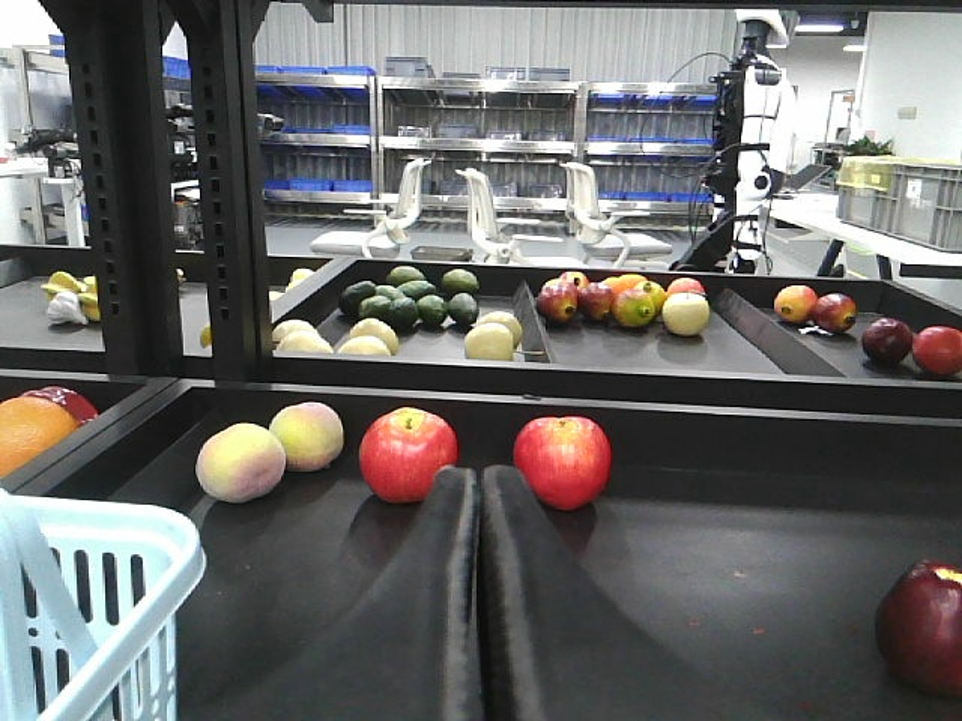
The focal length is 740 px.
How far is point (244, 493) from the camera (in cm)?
71.2
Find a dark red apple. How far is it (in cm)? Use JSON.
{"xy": [887, 338], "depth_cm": 118.5}
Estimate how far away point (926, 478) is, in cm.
80.9
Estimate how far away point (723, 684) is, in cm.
50.8
